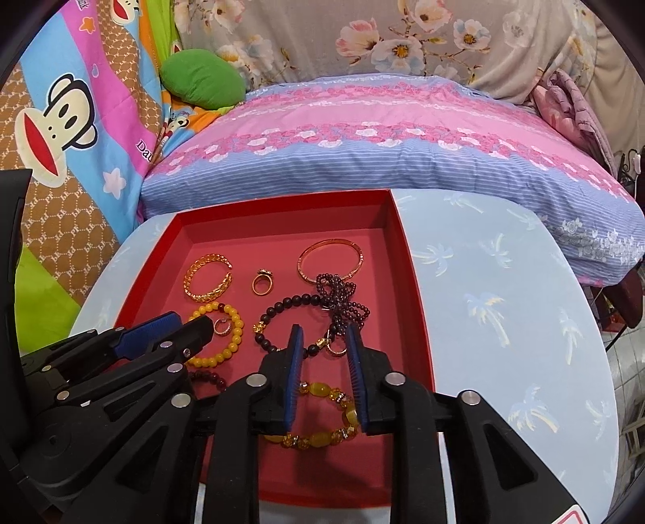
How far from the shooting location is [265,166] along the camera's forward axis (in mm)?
345

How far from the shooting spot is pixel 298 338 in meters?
0.109

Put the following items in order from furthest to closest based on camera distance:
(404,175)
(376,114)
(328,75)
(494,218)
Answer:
(328,75) → (376,114) → (404,175) → (494,218)

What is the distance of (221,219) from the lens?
0.839ft

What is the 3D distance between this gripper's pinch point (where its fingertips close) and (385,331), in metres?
0.070

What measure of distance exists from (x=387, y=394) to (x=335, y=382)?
0.100m

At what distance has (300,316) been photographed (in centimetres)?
20.1

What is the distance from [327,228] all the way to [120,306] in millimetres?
276

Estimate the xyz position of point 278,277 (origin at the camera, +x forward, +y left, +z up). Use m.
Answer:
(0.232, 0.042, -0.006)

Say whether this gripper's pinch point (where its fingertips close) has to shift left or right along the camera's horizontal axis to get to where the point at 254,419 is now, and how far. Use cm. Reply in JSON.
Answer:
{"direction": "left", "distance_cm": 2.2}

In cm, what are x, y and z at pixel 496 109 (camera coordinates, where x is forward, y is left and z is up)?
(56.7, -59.0, 55.3)

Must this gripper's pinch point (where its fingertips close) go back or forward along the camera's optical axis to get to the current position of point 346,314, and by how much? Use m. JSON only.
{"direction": "forward", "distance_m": 0.058}

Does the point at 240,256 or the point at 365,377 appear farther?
the point at 240,256

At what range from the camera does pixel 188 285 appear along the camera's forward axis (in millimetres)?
236

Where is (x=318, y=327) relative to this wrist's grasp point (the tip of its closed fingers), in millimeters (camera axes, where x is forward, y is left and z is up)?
(63, 6, -7)

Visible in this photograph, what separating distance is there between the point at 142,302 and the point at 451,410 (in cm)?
25.1

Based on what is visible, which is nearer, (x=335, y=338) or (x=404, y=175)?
(x=335, y=338)

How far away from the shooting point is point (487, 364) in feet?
0.487

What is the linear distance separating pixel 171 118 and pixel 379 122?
612 mm

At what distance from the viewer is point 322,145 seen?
0.352m

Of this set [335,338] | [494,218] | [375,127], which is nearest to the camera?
[335,338]

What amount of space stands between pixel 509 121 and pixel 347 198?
0.685m

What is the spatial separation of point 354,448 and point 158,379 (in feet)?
0.403

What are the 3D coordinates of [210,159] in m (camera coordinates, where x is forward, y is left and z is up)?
(0.383, 0.204, 0.200)

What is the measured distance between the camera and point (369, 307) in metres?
0.198

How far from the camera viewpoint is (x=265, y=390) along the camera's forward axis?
7.5 centimetres
